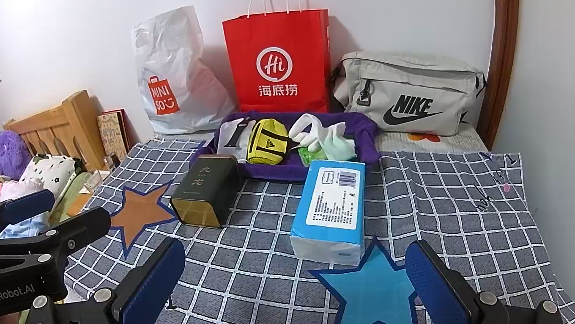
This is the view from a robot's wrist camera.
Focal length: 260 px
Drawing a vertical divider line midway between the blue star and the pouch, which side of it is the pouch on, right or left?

Left

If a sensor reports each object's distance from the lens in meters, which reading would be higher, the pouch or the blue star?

The pouch

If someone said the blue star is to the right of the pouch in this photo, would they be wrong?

No

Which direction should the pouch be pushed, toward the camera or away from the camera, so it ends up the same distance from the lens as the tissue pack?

Toward the camera

